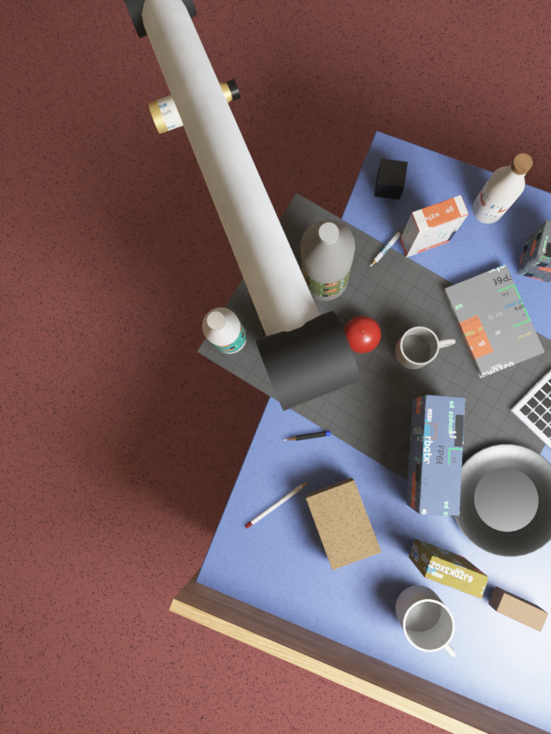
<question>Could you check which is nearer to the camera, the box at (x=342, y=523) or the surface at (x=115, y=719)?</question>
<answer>The box at (x=342, y=523).</answer>
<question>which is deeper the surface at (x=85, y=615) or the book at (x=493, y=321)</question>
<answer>The surface at (x=85, y=615).</answer>
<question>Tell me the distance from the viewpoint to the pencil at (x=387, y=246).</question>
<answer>1.36 m.</answer>
